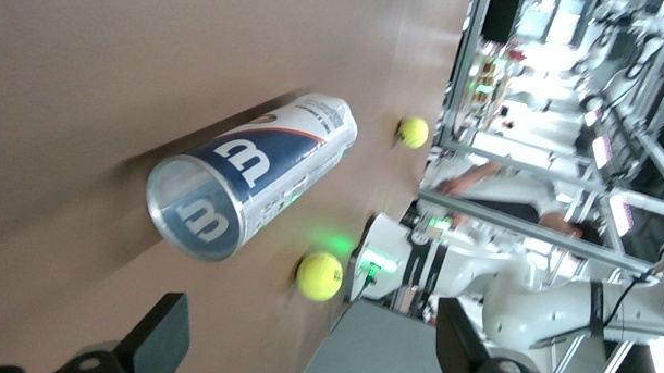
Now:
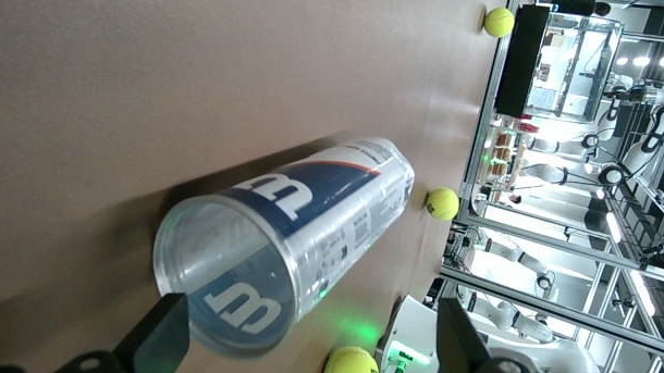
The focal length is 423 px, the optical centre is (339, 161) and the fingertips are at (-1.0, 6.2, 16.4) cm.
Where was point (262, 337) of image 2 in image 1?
[216, 248]
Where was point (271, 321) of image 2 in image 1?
[221, 233]
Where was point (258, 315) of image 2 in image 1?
[211, 227]
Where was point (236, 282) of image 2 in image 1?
[199, 198]
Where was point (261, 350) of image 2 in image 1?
[219, 259]
